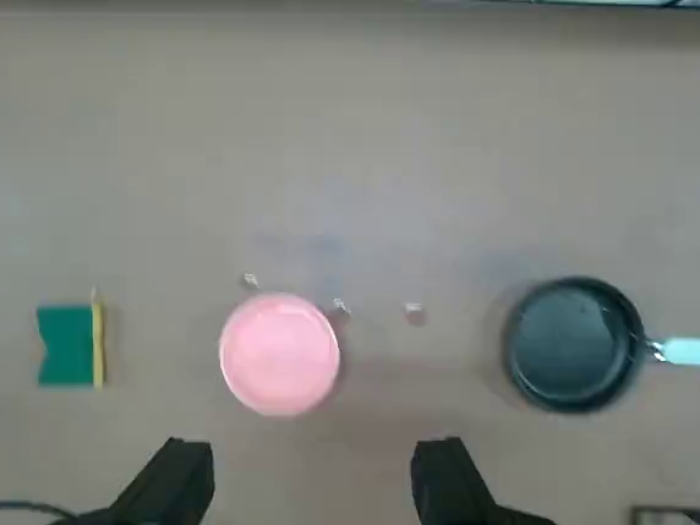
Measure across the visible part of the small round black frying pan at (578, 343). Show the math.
Actual size: about 13.7 cm
Edges: (589, 278), (627, 387)
Size in the image = sqrt((627 - 589)^2 + (387 - 278)^2) = 115 px
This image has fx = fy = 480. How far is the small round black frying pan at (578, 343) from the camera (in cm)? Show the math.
Distance = focal length * actual size / size in the image = 480 * 13.7 / 115 = 57.2 cm
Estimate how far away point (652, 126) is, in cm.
55.8
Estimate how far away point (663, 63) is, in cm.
55.3
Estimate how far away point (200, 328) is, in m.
0.586
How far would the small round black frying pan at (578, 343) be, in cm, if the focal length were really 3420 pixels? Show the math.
Distance = focal length * actual size / size in the image = 3420 * 13.7 / 115 = 407.4 cm
